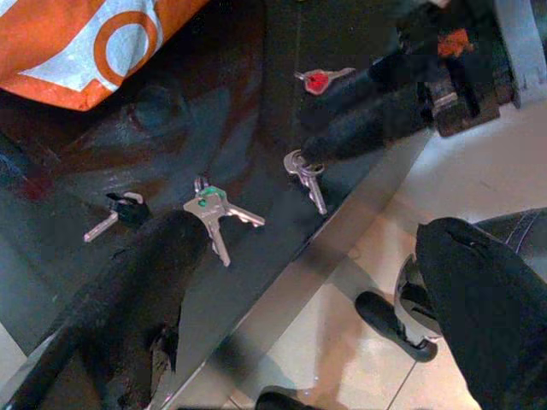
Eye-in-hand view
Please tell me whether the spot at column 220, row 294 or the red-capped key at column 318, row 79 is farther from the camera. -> the red-capped key at column 318, row 79
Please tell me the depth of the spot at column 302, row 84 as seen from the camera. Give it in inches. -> 11.6 in
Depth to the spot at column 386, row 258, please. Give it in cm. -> 78.2 cm
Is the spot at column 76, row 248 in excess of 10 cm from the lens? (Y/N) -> Y
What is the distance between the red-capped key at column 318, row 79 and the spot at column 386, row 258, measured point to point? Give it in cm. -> 58.2 cm
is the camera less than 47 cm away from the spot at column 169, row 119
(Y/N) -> Y
